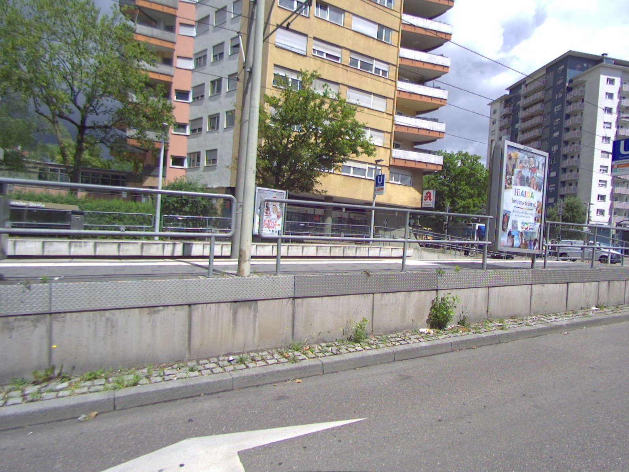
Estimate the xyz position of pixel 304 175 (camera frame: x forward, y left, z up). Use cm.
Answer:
(2420, 59, 360)

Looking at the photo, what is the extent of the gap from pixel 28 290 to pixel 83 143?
27166 millimetres

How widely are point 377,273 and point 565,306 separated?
4871 mm

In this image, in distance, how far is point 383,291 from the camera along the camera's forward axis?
537cm

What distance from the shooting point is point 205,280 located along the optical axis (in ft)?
13.9

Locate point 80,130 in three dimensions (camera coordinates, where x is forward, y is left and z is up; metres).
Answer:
(25.84, 14.99, 6.47)

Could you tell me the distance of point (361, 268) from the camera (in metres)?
5.25

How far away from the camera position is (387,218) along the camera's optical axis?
34.2 metres

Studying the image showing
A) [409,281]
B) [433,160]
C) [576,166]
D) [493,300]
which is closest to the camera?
[409,281]

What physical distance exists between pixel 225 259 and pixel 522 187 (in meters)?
5.41

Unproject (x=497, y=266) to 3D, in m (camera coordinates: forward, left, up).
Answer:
(6.78, -3.30, -0.53)

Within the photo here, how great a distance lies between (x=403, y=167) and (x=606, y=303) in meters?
26.3

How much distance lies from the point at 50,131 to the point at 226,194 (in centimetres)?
3432

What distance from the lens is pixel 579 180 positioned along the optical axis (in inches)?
2969

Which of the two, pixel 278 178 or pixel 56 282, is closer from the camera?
pixel 56 282

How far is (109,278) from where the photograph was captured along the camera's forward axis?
396 cm

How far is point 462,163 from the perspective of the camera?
42008 millimetres

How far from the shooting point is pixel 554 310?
23.9 ft

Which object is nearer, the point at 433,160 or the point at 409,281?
the point at 409,281

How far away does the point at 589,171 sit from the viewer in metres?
73.1

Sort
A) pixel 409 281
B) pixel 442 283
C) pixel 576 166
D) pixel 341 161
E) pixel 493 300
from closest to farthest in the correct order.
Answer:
pixel 409 281, pixel 442 283, pixel 493 300, pixel 341 161, pixel 576 166

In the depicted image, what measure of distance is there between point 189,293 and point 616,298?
9.39 meters
